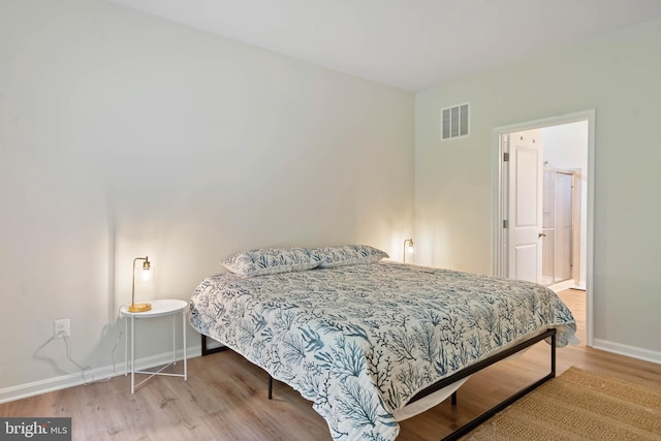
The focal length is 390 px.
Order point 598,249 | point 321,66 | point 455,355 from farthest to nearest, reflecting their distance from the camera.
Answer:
point 321,66 > point 598,249 > point 455,355

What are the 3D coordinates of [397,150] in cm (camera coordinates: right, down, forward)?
(78, -82, 450)

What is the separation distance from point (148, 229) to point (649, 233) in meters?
3.77

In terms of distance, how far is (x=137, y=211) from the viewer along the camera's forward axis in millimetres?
2781

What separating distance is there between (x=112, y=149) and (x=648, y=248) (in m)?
4.02

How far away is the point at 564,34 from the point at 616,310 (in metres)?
2.27

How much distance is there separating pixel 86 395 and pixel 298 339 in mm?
1574

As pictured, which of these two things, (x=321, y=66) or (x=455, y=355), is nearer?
(x=455, y=355)

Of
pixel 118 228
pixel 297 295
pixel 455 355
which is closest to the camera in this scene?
pixel 455 355

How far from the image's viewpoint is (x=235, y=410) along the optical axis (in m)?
2.21

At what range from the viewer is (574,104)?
10.9 feet

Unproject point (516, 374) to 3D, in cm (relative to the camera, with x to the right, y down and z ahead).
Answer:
(130, 107, 269)

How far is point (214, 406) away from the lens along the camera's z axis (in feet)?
7.39

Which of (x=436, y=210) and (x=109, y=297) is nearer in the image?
(x=109, y=297)

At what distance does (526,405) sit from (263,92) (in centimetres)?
304

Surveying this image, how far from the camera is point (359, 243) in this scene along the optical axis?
164 inches

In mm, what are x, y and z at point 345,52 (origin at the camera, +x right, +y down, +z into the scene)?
(135, -1513, 3469)

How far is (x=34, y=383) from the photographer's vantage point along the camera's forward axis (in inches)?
94.7

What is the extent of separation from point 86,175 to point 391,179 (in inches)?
118

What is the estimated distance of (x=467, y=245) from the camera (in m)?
4.21

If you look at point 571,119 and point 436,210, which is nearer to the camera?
point 571,119

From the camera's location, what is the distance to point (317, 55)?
11.6ft

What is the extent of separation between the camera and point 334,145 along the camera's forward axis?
392 cm
